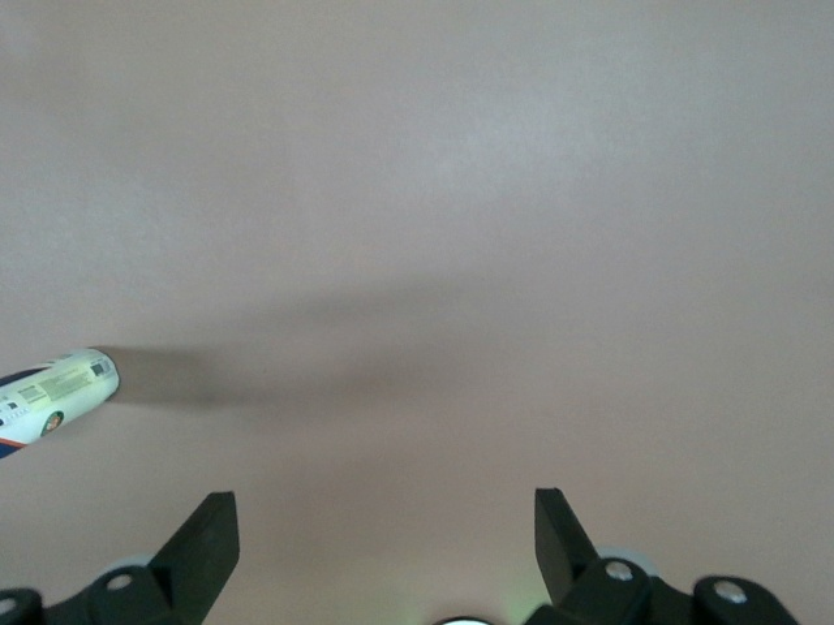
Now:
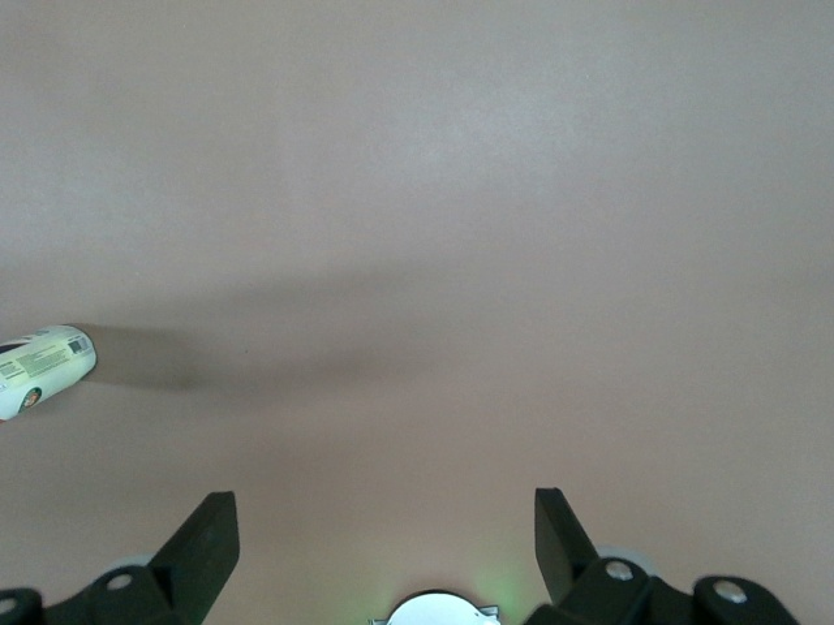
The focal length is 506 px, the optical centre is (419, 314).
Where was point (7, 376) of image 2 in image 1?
[29, 401]
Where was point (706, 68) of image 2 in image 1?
[734, 62]
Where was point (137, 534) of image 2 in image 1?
hidden
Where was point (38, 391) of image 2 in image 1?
[60, 414]
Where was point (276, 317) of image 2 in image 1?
[294, 335]
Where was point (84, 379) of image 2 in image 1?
[107, 402]
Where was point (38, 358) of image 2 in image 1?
[60, 382]
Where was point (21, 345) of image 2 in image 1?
[44, 369]
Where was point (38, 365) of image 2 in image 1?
[60, 388]
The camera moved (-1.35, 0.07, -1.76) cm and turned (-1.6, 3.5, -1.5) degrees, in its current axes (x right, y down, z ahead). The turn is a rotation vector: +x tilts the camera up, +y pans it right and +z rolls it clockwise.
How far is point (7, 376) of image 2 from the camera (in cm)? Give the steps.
Match in image 1: (29, 401)
Lens distortion: small
With the camera's turn undone = (29, 401) rotated by (1.6, -3.5, 1.5) degrees = (-23, 379)
Disparity in x = -23 - 7 = -30 px
Pixels from centre = -23 - 419 = -442 px
Depth = (focal length * move right - pixels from centre * move ahead) / disparity = (506 * (-1.35) - (-442) * (-1.76)) / (-30) = (-683.1 - 777.92) / (-30) = -1461.02 / (-30) = 48.7 cm
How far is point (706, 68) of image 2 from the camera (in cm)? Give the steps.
Match in image 1: (734, 62)
Lens distortion: small
With the camera's turn undone = (734, 62) rotated by (1.6, -3.5, 1.5) degrees = (703, 61)
Disparity in y = 61 - 68 = -7 px, too small to triangulate
Depth by eye: about 55.6 cm
